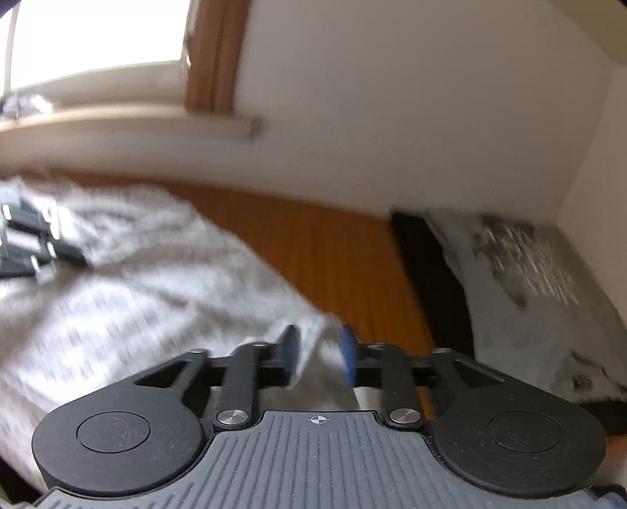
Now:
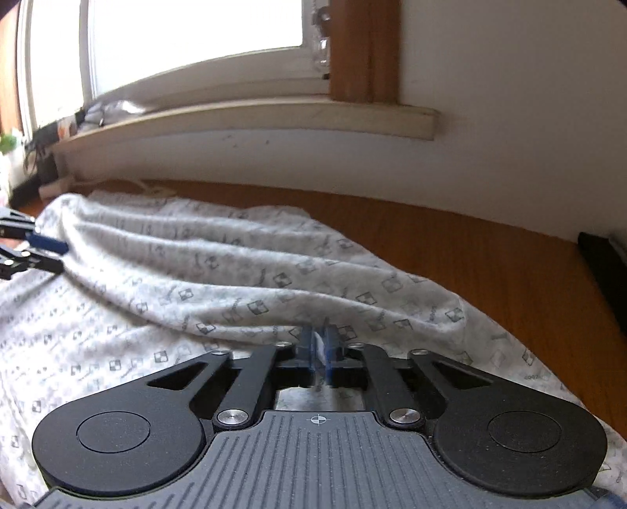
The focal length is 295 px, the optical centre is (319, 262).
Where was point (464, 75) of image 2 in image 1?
[288, 87]
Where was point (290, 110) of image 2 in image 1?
[154, 118]
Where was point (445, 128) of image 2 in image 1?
[270, 129]
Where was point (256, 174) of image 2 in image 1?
[132, 166]
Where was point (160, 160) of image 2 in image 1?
[61, 152]
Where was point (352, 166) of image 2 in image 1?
[200, 160]
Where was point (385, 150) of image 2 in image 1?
[223, 147]
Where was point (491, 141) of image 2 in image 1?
[308, 138]
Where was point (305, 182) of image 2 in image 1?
[166, 172]
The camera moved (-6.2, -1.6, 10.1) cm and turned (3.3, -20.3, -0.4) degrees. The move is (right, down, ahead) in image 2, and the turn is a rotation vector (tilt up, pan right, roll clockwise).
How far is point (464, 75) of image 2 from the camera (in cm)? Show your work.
Match in image 1: (288, 87)
Lens distortion: too large to triangulate
Depth by eye ≈ 21.2 cm
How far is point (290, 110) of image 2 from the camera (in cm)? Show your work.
Match in image 1: (154, 118)
Lens distortion: too large to triangulate
Depth by eye ≈ 26.2 cm
